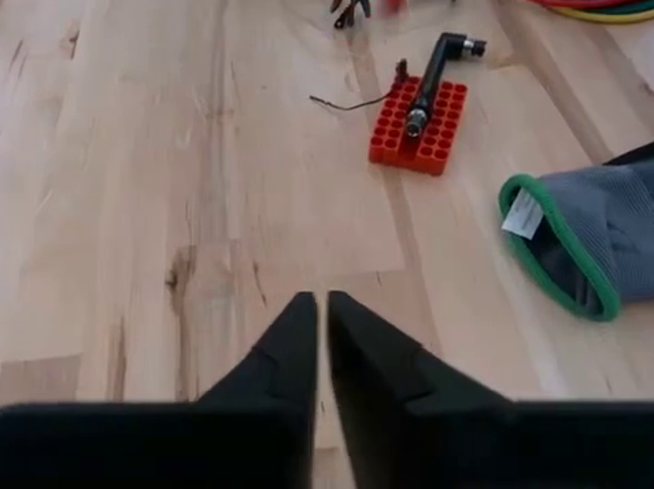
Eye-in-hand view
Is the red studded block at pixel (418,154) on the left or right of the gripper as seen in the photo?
Right
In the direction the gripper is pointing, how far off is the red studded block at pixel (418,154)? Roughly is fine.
16 centimetres
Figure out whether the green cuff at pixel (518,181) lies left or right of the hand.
Right
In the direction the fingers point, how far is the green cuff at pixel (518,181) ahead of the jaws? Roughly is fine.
12 centimetres
